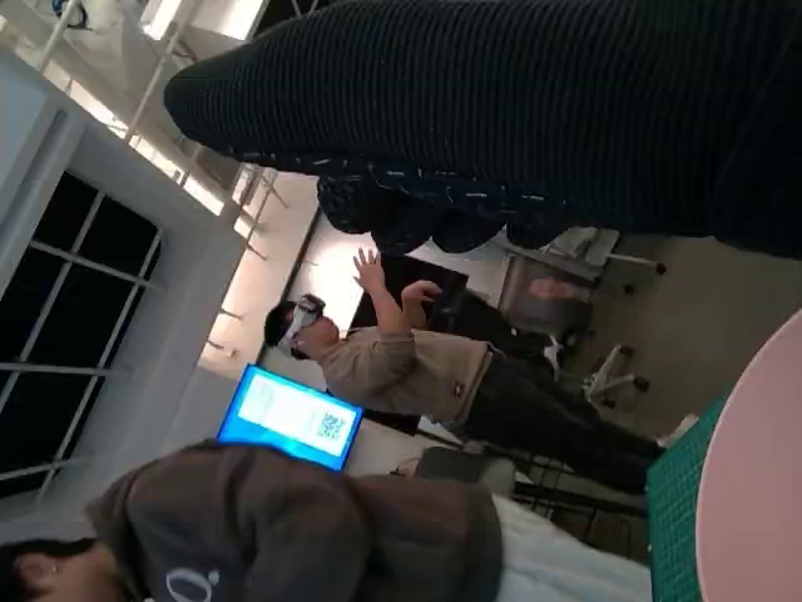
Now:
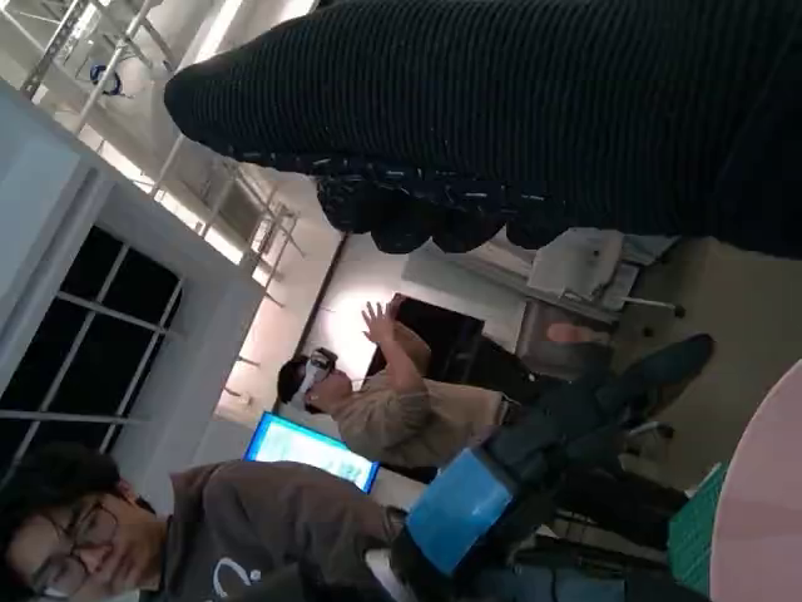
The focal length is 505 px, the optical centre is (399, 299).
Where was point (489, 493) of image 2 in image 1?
moved
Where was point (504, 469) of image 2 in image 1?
moved
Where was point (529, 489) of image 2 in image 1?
moved
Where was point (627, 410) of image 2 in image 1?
moved
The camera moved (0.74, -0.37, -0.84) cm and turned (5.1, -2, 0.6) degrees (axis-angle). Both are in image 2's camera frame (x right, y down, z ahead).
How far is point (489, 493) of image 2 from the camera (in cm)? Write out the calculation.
Same point in image 1: it moved, so can't triangulate
Depth by eye ≈ 21.5 cm
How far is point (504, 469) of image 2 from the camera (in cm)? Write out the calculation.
Same point in image 1: it moved, so can't triangulate
Depth by eye ≈ 21.8 cm
